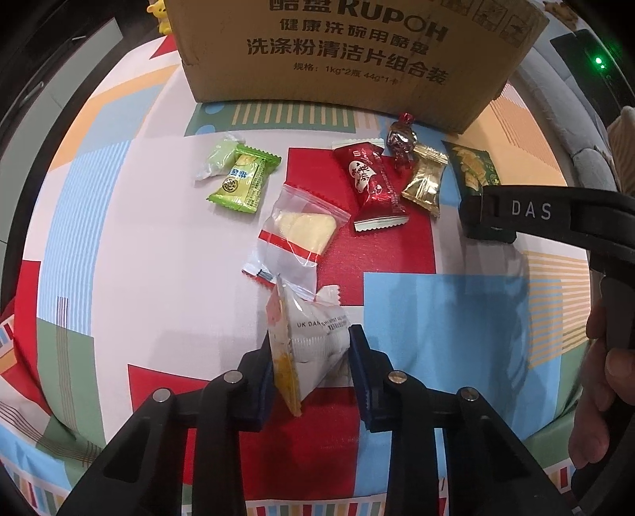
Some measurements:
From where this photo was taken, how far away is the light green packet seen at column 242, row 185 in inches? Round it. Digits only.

5

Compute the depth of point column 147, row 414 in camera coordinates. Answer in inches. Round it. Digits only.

2

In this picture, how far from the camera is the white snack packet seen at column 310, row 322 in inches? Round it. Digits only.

4

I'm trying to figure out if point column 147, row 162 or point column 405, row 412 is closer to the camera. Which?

point column 405, row 412

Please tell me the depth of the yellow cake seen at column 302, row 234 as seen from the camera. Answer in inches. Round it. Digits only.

5

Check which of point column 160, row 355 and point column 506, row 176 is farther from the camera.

point column 506, row 176

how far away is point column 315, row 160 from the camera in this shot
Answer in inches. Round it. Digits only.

6

